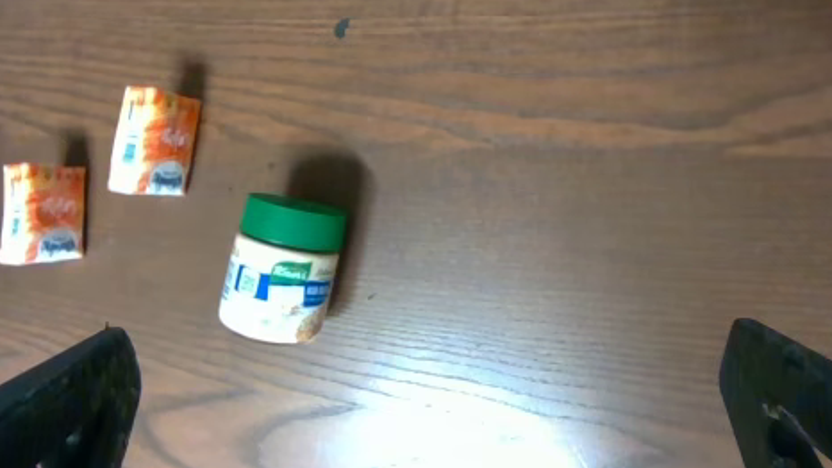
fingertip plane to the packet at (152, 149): 11.7 inches.
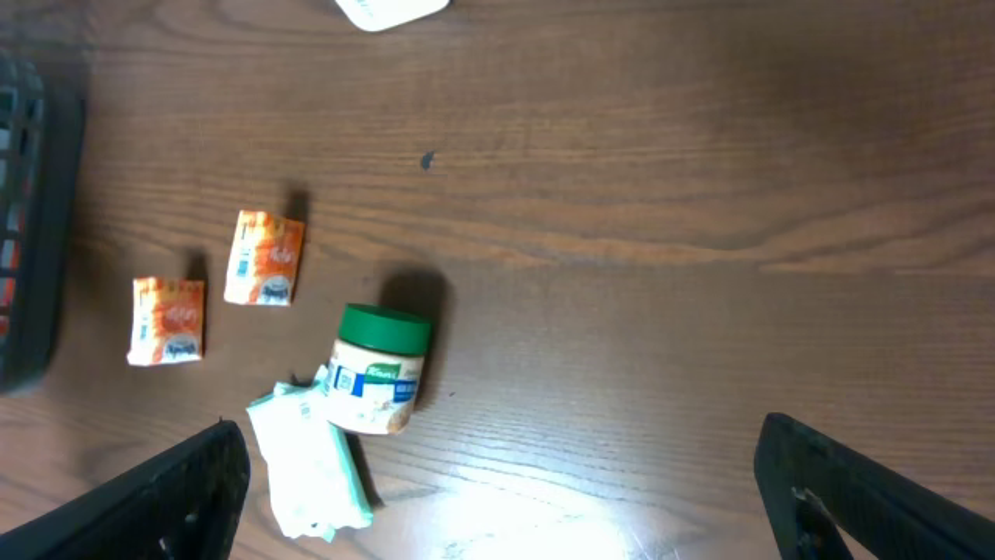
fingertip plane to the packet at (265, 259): 11.9 inches.
